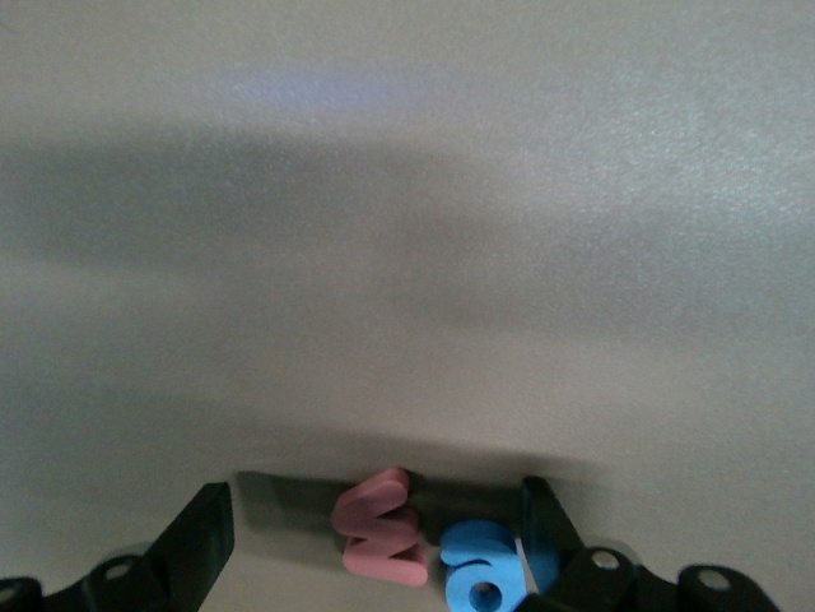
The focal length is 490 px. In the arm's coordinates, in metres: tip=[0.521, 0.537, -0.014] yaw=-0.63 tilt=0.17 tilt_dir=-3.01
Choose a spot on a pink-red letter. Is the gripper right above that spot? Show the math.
Pink-red letter: at (381, 541)
Where the gripper would land: (377, 487)
Gap right in the picture ≈ 0.004 m
Gap up in the picture ≈ -0.004 m
Picture right, in the arm's axes = (cos(yaw), sin(yaw)) = (cos(-0.63), sin(-0.63)) = (0.808, -0.589)
Picture up, in the arm's axes = (-sin(yaw), cos(yaw)) = (0.589, 0.808)
Move = gap right · picture right + gap up · picture up = 0.004 · (0.808, -0.589) + (-0.004) · (0.589, 0.808) = (0.001, -0.006) m
Target = tip + move = (0.521, 0.537) + (0.001, -0.006) = (0.522, 0.531) m
Length of the move = √(0.001² + (-0.006)²) = 0.006 m
Lined up (within 0.02 m)? 0.006 < 0.02, so yes
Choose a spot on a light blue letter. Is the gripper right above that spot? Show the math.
Light blue letter: at (483, 580)
Where the gripper would land: (377, 487)
Gap right in the picture ≈ 0.034 m
Gap up in the picture ≈ -0.015 m
Picture right, in the arm's axes = (cos(yaw), sin(yaw)) = (cos(-0.63), sin(-0.63)) = (0.808, -0.589)
Picture up, in the arm's axes = (-sin(yaw), cos(yaw)) = (0.589, 0.808)
Move = gap right · picture right + gap up · picture up = 0.034 · (0.808, -0.589) + (-0.015) · (0.589, 0.808) = (0.019, -0.032) m
Target = tip + move = (0.521, 0.537) + (0.019, -0.032) = (0.540, 0.505) m
Length of the move = √(0.019² + (-0.032)²) = 0.037 m
Lined up (within 0.02 m)? 0.037 ≥ 0.02, so no
